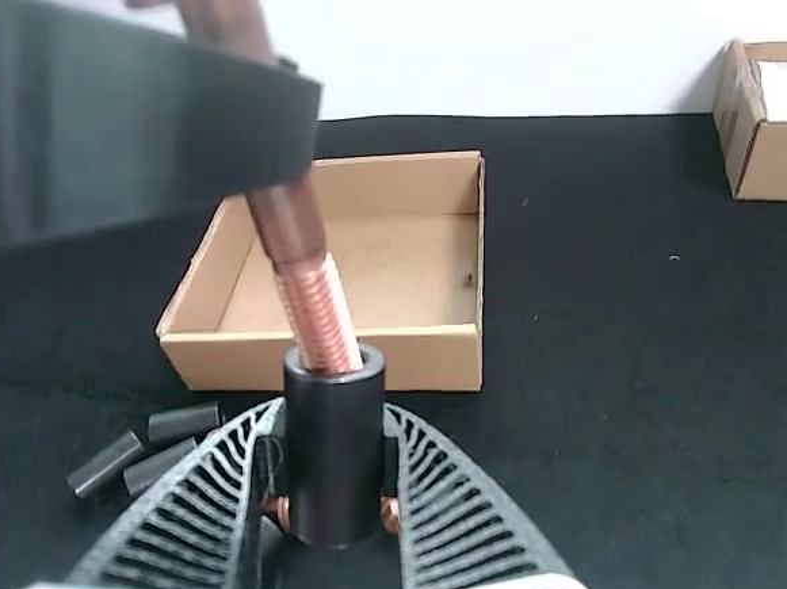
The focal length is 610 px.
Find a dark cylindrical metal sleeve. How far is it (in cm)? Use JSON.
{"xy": [335, 447], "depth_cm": 11.4}
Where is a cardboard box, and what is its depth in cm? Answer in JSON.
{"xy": [404, 215], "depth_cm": 42.1}
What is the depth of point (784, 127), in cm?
34.4
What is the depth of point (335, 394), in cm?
10.9
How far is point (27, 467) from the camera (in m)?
0.339
